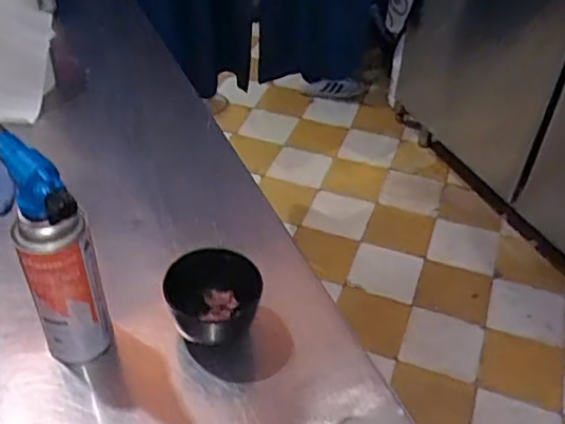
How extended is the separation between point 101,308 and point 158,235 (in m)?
0.495

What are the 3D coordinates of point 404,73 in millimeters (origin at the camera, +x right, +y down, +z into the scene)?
(452, -516, 2331)

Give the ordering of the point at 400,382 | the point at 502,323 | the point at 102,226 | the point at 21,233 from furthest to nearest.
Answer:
the point at 502,323 → the point at 400,382 → the point at 102,226 → the point at 21,233

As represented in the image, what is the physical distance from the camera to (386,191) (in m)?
2.138

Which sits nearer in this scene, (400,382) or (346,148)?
(400,382)

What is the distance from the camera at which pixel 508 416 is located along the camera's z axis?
5.159 ft

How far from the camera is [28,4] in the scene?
86.2 centimetres

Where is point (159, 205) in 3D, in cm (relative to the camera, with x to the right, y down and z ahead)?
(-21.1, -1.2, 105.4)

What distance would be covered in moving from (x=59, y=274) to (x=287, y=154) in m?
1.825

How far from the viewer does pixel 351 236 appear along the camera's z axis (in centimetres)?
204.1

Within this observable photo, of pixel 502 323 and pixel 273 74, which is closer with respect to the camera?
pixel 502 323

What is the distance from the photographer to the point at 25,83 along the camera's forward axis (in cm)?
100.1

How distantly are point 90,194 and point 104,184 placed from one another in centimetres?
3.0

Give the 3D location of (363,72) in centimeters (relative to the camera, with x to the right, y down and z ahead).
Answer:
(32.9, -57.2, 255.3)

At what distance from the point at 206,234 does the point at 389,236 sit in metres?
1.006

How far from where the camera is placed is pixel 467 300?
1850 millimetres

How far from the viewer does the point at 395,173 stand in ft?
7.322

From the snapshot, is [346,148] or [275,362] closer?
[275,362]

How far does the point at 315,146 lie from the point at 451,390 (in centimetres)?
112.6

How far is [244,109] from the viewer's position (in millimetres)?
2474

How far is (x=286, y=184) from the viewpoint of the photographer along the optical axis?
2.114m

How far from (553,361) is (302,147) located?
116.4 cm

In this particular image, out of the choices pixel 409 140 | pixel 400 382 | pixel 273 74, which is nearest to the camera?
pixel 400 382
